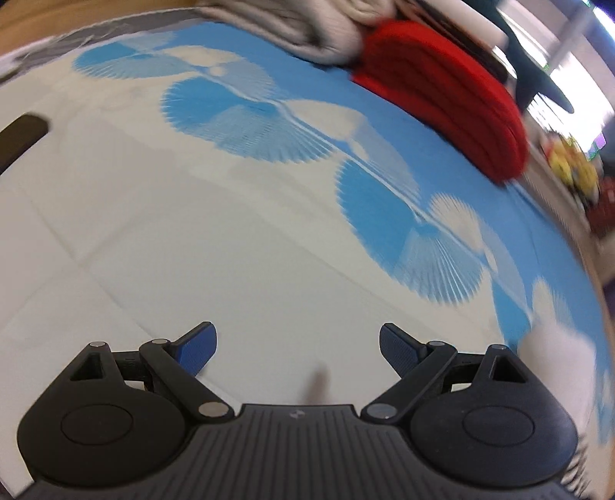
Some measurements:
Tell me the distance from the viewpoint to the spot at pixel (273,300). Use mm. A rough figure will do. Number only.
243
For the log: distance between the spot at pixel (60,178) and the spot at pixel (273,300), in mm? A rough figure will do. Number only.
265
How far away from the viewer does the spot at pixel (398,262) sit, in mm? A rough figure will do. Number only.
329
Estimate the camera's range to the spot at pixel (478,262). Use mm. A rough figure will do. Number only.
416
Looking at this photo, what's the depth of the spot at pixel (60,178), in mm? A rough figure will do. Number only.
216
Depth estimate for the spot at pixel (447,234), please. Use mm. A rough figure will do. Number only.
416
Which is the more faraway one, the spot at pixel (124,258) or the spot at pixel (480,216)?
spot at pixel (480,216)
